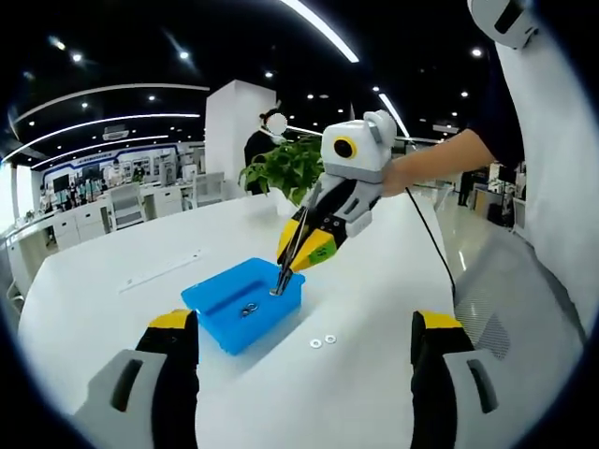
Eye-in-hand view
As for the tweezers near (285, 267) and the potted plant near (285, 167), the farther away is the potted plant.
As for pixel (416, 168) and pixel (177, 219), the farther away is pixel (177, 219).
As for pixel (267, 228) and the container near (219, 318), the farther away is pixel (267, 228).
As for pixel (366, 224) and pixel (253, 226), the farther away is pixel (253, 226).
